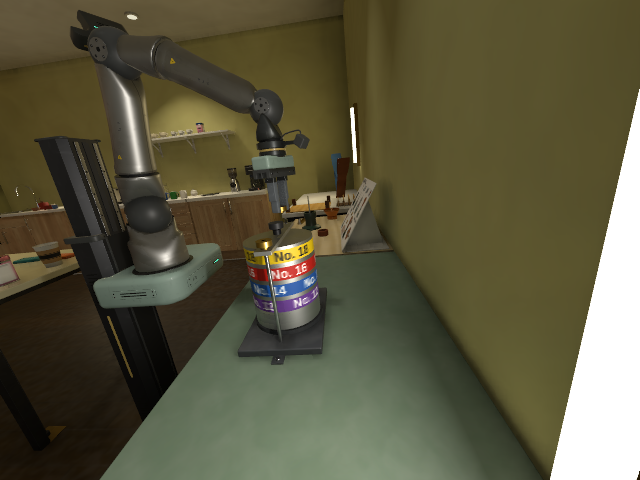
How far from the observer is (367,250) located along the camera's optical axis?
102.2cm

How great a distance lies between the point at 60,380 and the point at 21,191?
3.944 m

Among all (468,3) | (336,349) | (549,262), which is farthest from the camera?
(336,349)

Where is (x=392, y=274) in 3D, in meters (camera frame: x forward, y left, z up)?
(0.790, -0.228, -0.109)

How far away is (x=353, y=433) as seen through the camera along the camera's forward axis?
0.340 metres

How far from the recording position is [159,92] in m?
3.218

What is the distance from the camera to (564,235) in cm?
23.0

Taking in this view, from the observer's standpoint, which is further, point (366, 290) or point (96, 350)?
point (96, 350)

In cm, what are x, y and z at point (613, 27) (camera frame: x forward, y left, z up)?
(17.7, -20.8, 15.0)

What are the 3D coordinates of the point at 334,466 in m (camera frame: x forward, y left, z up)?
(0.305, -0.018, -0.276)

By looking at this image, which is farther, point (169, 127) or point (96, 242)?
point (169, 127)

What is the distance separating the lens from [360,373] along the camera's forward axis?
0.435 meters

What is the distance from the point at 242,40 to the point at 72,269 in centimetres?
308.5

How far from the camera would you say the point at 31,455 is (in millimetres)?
1109

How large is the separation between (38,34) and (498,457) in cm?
459.5

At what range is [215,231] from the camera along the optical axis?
3.225 metres

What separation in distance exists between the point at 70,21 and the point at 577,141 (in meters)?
4.073

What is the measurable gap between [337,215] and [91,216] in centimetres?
132.7

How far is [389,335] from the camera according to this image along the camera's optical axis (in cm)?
52.0

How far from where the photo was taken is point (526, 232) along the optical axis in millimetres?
277

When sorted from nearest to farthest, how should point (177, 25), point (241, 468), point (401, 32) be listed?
point (241, 468), point (401, 32), point (177, 25)

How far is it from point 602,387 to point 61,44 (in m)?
4.703

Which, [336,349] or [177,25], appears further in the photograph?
[177,25]
